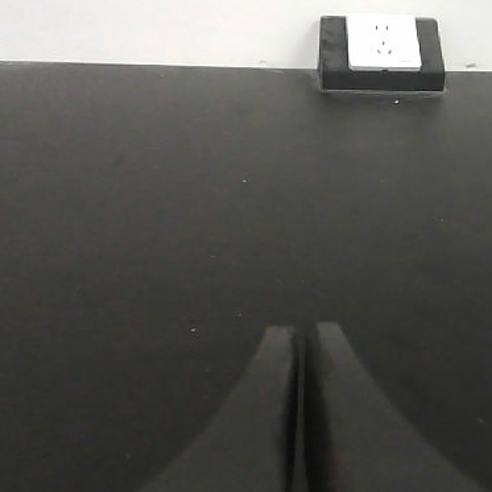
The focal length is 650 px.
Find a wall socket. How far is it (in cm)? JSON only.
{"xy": [383, 40], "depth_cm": 78.3}
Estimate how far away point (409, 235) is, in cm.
47.3
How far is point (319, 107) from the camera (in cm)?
71.5
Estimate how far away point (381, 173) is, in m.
0.57
